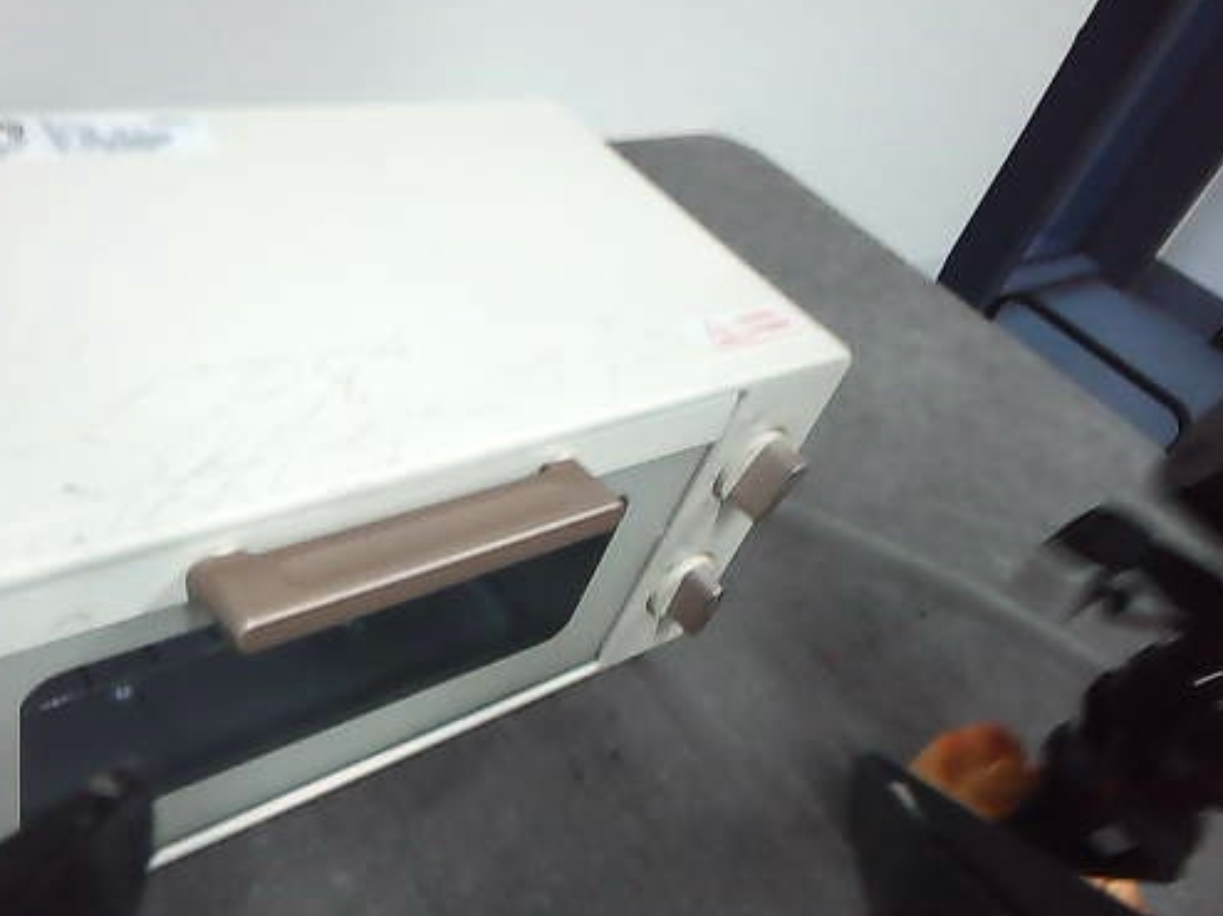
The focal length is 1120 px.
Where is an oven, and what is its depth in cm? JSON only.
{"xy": [236, 350], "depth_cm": 33.2}
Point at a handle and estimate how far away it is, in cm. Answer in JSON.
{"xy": [409, 553], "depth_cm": 31.1}
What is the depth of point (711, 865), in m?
0.503
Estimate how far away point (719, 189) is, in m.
1.051
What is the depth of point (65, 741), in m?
0.317
